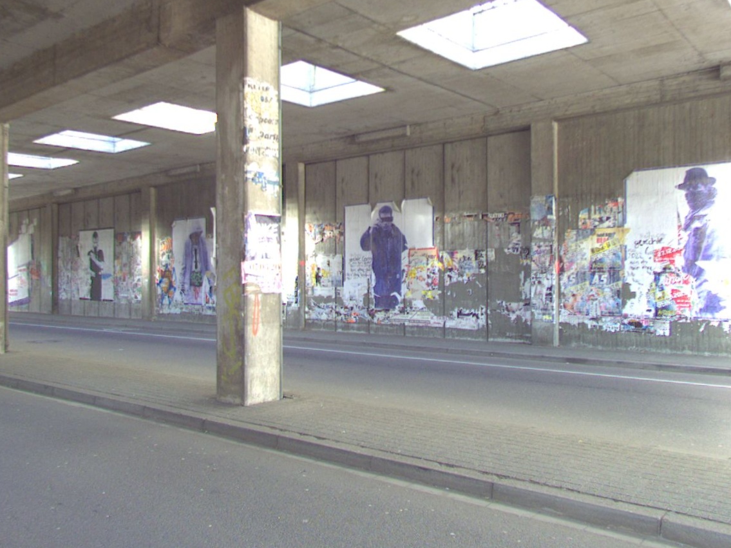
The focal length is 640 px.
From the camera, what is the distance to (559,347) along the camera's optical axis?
1305 centimetres

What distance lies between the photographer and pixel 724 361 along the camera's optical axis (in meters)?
10.8

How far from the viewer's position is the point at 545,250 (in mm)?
13157

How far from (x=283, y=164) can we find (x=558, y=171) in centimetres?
780

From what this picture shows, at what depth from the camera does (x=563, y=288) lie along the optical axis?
42.9 feet

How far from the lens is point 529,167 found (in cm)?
1361

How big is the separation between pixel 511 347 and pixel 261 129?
8.23m

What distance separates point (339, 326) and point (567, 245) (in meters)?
6.33

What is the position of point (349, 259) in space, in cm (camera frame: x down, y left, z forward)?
(-36, 43, 1660)

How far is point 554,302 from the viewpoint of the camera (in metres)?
13.0

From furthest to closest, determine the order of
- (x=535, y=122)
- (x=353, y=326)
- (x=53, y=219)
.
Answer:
(x=53, y=219)
(x=353, y=326)
(x=535, y=122)

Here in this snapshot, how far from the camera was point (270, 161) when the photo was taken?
6.82 meters

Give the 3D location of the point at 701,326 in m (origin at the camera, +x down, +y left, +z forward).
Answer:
(0.89, -5.90, 11.63)

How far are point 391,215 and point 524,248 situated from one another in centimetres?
356

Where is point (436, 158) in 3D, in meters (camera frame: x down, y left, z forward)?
(-2.63, -1.65, 15.02)

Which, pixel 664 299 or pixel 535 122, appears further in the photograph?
pixel 535 122

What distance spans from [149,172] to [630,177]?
15.0 metres

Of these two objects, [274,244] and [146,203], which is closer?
[274,244]

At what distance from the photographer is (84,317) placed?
2485cm

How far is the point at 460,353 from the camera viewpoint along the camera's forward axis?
13.1 metres

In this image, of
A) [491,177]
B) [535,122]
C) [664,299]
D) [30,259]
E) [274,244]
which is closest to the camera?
[274,244]

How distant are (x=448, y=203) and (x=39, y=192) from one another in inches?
720

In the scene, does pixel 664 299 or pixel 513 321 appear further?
pixel 513 321
